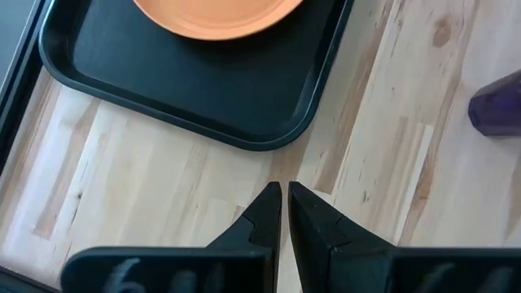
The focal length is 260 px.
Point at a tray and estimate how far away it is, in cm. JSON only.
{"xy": [243, 114], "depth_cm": 32.0}
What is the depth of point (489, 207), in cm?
29.2
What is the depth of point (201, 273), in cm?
3.6
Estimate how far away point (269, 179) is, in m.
0.313
